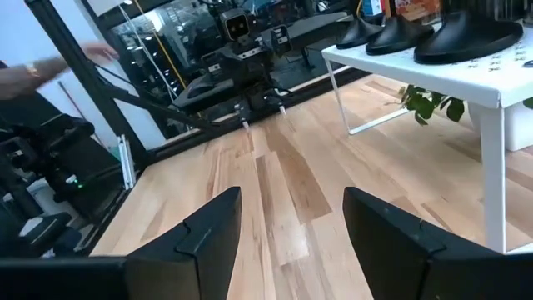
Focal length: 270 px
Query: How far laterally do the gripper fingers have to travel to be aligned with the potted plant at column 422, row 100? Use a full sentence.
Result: Laterally, the potted plant at column 422, row 100 lies away from the gripper tips by 190 mm to the right.
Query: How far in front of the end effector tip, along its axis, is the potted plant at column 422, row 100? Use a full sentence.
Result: In the pointing direction, the distance still to close between the jaws and the potted plant at column 422, row 100 is 261 mm.
